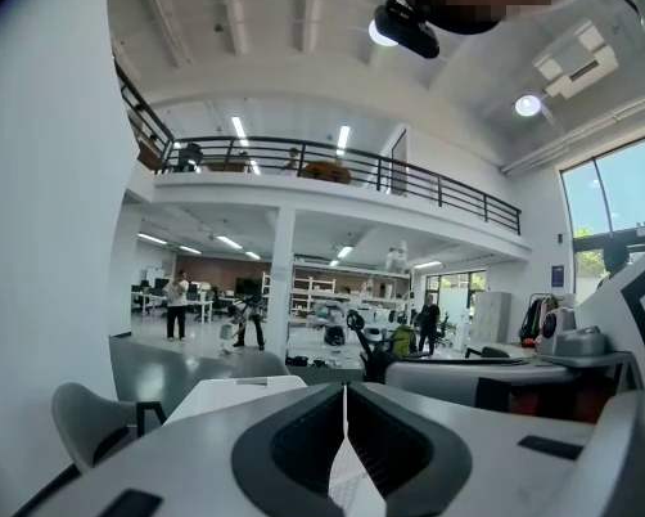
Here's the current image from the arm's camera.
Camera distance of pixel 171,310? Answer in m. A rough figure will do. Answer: 3.7 metres
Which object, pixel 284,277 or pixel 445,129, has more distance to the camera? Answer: pixel 445,129
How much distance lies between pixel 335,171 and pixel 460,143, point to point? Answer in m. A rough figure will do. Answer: 3.3 metres
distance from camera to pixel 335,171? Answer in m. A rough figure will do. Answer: 3.5 metres
